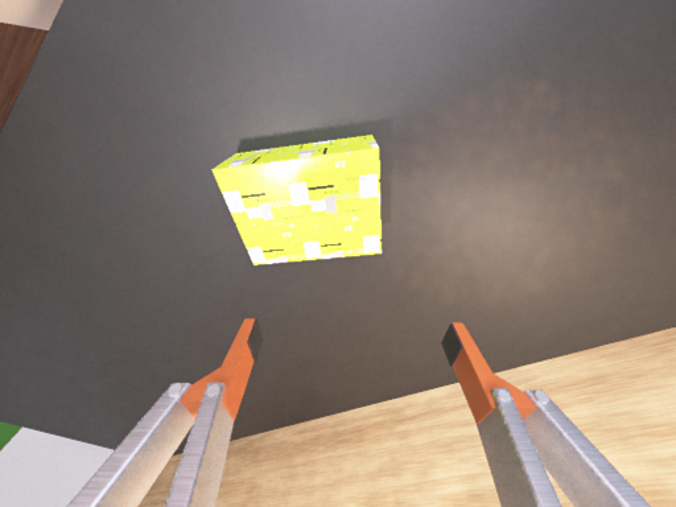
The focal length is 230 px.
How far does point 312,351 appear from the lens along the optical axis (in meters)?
0.44

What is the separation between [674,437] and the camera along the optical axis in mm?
315

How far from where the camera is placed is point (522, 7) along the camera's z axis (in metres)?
0.17

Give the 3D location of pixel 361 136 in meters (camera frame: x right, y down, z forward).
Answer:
(0.022, -0.110, 0.218)

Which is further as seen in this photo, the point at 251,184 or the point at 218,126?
the point at 218,126

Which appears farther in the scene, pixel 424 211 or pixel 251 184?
pixel 424 211

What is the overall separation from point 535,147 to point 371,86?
167 mm

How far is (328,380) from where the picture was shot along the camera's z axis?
51.0 centimetres

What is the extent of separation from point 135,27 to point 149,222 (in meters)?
0.18

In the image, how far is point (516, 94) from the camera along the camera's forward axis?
0.20 metres

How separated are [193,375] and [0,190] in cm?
42.1

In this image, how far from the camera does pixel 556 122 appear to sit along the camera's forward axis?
21.0cm

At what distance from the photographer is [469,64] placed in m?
0.19

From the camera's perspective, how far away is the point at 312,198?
0.20m

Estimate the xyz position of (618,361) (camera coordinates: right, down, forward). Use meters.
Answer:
(0.471, 0.181, 0.391)

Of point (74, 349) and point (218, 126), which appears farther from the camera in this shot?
point (74, 349)

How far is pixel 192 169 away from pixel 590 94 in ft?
1.22
